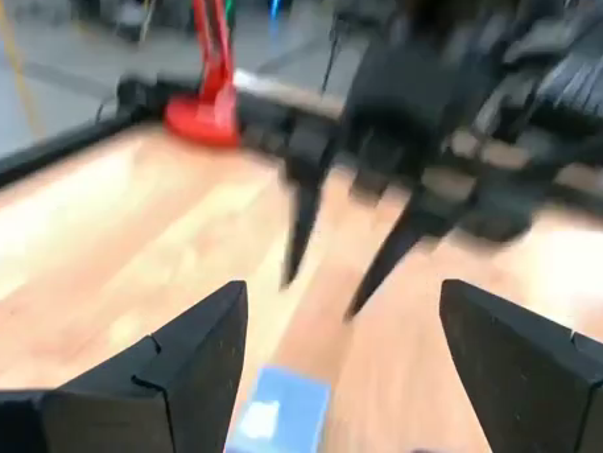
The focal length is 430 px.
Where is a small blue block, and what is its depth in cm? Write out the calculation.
Position in the image: (283, 418)
Opposite edges: (245, 407), (320, 430)
Span in pixels = sqrt((320 - 245)^2 + (430 - 407)^2) = 78 px
Real span ≈ 4.3 cm
Distance from the camera = focal length * real span / span in pixels = 430 * 4.3 / 78 = 23.7 cm
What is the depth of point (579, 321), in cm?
38.6
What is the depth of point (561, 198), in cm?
58.6
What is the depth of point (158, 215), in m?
0.407
